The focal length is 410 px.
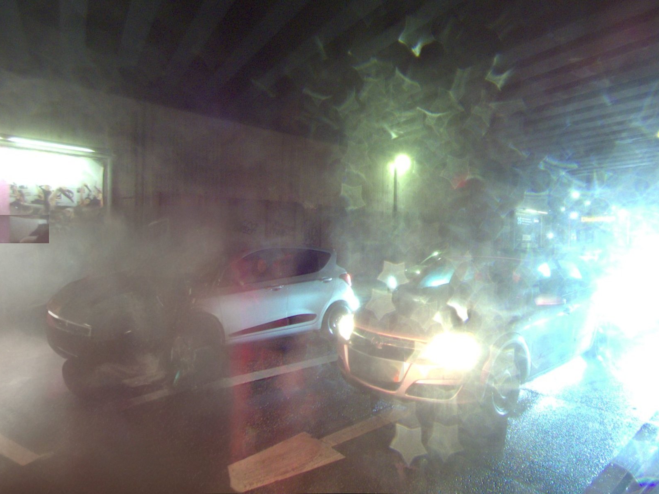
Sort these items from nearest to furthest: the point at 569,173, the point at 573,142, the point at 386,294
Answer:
the point at 386,294 < the point at 573,142 < the point at 569,173

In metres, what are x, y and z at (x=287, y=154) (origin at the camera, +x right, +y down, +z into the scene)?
(-1.34, -2.87, 13.22)

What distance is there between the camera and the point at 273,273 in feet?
19.5

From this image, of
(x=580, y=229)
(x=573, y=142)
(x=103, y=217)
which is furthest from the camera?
(x=580, y=229)

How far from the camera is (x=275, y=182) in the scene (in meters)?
12.9

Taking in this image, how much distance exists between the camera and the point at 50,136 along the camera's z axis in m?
9.19

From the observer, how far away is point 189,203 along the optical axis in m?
11.2

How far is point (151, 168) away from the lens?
10564mm

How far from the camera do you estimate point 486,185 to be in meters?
21.2

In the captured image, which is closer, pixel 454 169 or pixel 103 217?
pixel 103 217

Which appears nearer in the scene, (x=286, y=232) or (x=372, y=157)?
(x=286, y=232)

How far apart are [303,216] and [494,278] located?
8.96 meters

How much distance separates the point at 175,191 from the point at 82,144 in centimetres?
237

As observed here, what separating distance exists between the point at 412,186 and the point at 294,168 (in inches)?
238

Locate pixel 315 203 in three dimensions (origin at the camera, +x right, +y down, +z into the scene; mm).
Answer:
(-454, -1440, 13931)

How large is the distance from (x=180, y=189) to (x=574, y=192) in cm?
6623

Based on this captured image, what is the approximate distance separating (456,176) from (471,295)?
15307 millimetres

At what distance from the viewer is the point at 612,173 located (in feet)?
70.1

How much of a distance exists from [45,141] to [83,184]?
3.92 feet

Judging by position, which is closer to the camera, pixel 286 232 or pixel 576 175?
pixel 286 232

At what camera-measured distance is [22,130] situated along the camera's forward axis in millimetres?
8891

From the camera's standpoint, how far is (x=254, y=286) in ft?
18.1

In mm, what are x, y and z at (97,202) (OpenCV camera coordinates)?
(-5378, -1003, 9712)
